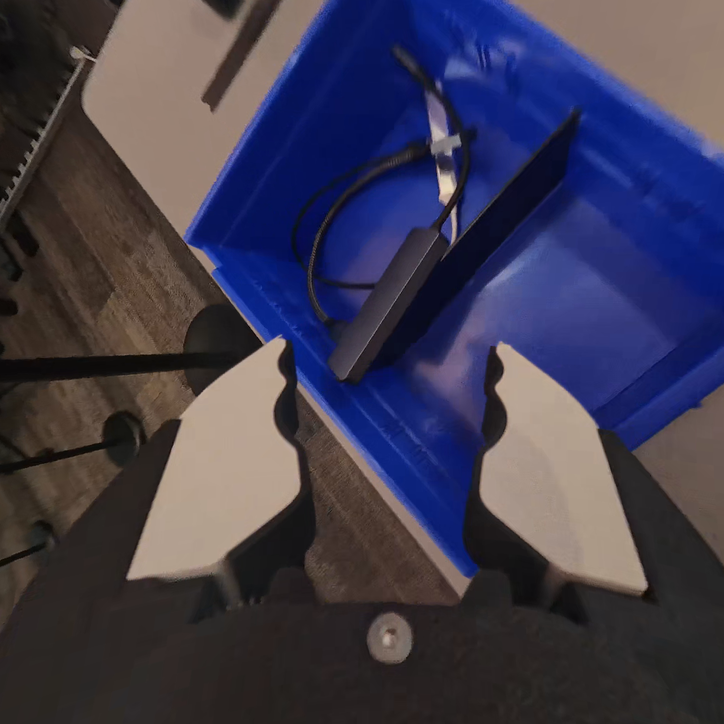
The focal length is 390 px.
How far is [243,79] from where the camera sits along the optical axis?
1.247 ft

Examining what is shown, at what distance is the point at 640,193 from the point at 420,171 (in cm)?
15.8

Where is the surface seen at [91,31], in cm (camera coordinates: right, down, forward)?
(-102.4, -126.2, 162.4)

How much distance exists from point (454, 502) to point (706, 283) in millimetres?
197

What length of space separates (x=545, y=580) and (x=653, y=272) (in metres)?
0.254

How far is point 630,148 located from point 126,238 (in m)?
1.806

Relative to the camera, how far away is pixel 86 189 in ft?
5.586

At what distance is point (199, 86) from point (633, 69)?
37.9 cm

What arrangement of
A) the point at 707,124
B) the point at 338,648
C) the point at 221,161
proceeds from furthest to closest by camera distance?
the point at 221,161 → the point at 707,124 → the point at 338,648

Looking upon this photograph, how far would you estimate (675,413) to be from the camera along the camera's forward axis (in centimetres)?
19.5

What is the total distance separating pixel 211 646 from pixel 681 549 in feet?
0.241

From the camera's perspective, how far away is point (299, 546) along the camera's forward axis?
0.074m

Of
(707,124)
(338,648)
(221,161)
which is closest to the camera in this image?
(338,648)

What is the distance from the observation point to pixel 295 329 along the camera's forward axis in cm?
27.3

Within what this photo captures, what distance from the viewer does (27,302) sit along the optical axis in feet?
6.375

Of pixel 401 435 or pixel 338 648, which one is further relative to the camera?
pixel 401 435

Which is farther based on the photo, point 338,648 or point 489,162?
point 489,162

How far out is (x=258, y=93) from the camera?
1.222ft

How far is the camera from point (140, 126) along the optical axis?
443 millimetres

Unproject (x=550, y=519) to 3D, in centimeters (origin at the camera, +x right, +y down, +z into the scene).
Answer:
(3.4, 2.9, 6.6)

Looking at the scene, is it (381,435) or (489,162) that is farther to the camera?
(489,162)

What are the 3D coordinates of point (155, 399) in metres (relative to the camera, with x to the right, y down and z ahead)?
(-0.807, 0.156, 1.611)

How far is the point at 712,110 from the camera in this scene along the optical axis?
22.1 cm
